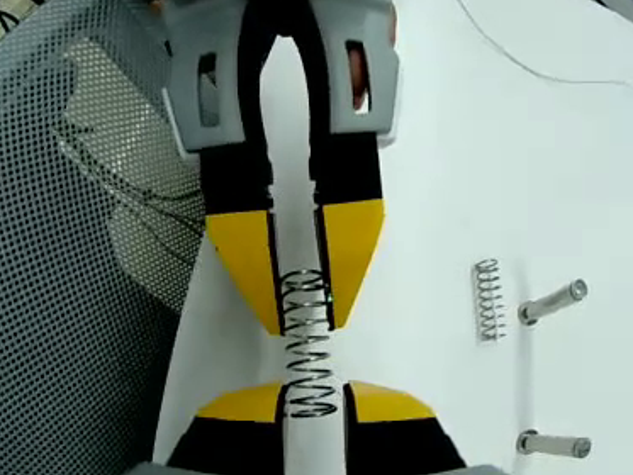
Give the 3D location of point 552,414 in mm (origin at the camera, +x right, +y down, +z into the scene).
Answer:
(156, 121, 179)

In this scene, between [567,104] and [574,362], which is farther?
[567,104]

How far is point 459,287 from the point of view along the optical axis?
21.7cm

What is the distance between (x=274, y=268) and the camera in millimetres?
117

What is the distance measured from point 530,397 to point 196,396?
208mm

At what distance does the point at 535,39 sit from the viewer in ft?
1.14

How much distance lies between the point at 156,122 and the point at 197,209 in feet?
0.23

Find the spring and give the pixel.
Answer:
(308, 341)

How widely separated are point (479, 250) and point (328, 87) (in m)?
0.17

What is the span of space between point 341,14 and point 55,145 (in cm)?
16.2

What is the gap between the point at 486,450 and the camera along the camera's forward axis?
0.17 meters

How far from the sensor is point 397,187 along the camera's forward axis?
24.8 cm

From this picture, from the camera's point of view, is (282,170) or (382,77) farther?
(282,170)

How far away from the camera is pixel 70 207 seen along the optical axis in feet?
0.55

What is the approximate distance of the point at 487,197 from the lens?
0.25 m

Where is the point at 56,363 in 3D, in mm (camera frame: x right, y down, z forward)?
(-145, 74, 153)

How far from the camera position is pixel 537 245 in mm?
230

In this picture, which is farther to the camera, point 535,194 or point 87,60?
point 535,194
